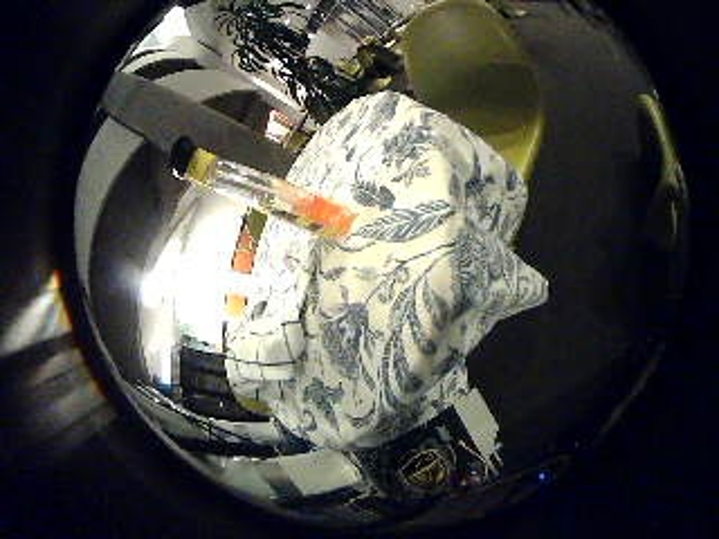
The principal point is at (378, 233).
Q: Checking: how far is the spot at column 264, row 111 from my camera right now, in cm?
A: Somewhere near 377.2 cm.
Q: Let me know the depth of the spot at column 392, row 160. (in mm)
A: About 197 mm.
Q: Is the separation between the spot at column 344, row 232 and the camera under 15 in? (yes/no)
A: yes
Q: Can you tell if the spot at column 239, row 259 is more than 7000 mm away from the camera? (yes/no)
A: no
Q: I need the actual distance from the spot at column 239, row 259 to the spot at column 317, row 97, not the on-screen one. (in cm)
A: The distance is about 518.6 cm.
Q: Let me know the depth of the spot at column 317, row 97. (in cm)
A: Estimated at 141.1 cm.
